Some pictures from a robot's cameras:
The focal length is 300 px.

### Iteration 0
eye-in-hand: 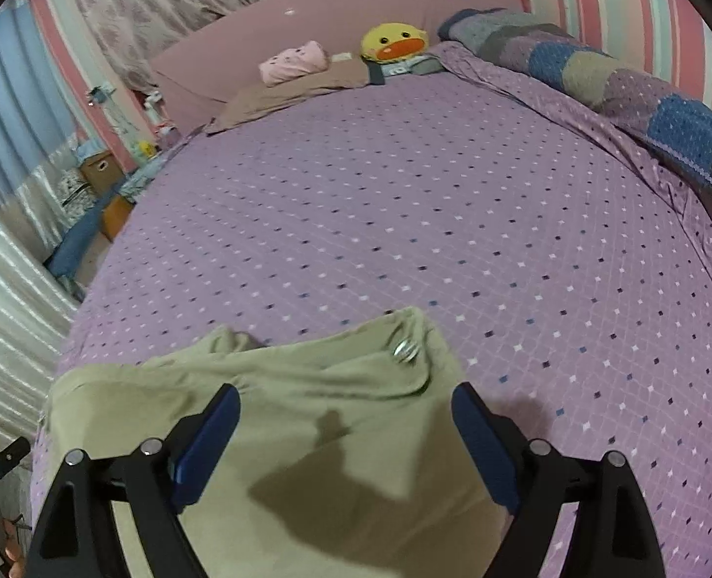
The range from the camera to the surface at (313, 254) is 42.6 centimeters.

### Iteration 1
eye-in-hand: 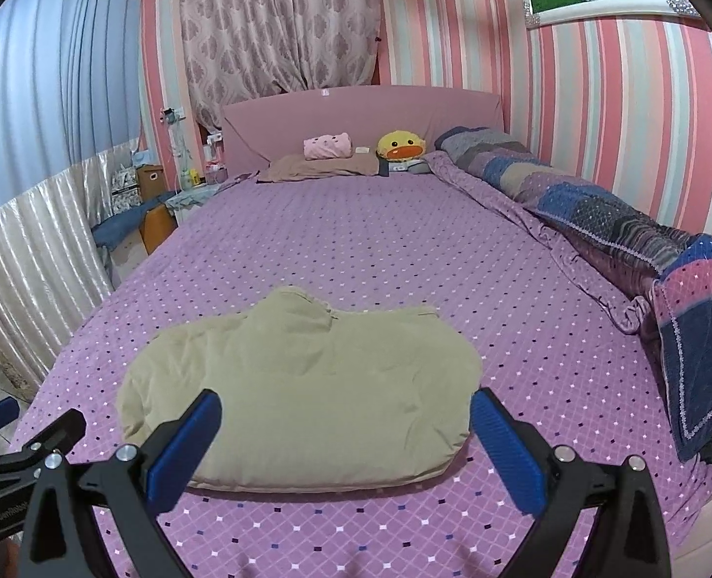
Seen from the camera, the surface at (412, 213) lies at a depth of 108.0 centimeters.
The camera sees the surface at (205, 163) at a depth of 198.5 centimeters.
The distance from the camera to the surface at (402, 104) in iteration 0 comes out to 74.0 centimeters.
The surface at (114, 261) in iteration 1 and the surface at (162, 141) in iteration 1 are 108.9 centimeters apart.
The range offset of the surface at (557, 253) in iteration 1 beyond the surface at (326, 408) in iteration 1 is 44.7 centimeters.
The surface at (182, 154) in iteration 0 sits 102.3 centimeters from the camera.
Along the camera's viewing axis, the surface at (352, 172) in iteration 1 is 162.1 centimeters out.
